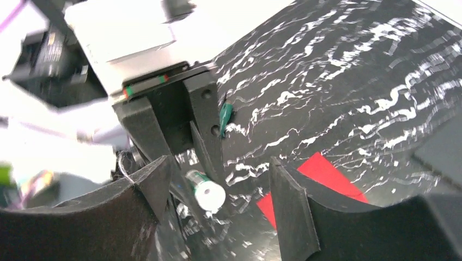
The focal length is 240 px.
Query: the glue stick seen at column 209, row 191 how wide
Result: 18 millimeters.
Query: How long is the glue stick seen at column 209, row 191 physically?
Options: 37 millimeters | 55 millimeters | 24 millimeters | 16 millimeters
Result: 37 millimeters
